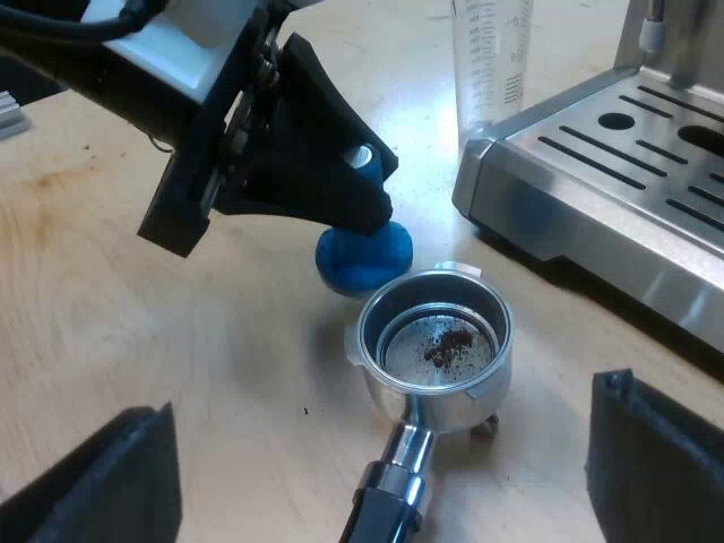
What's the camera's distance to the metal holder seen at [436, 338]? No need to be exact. 27cm
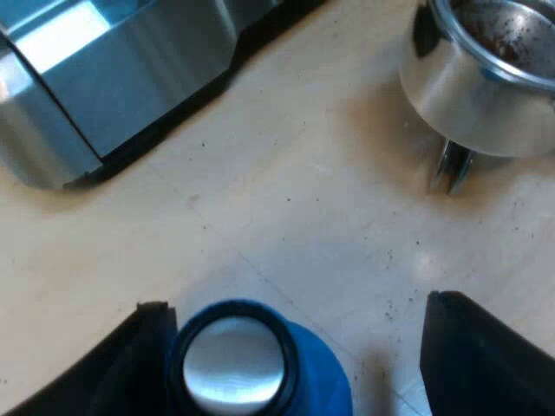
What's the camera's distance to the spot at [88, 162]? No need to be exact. 17cm
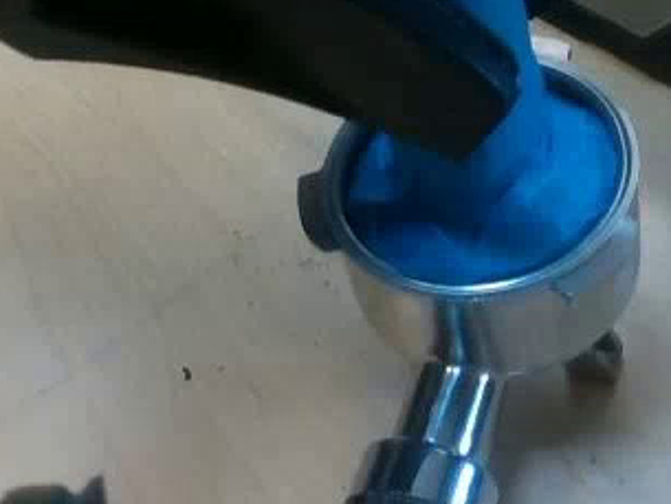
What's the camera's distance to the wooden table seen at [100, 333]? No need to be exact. 32cm
